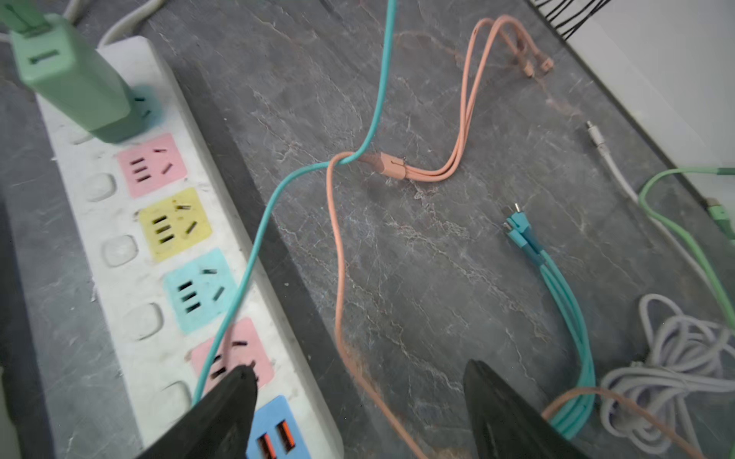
Which side should the gripper move toward to increase its distance from the green plug located at <65, 70>?
right
Judging by the image, which way, down or up, should the green plug located at <65, 70> go to reach the pastel power strip located at <167, 243>?
down
Is the end effector offset to the right relative to the pastel power strip located at <167, 243>? Reply YES or NO.
YES
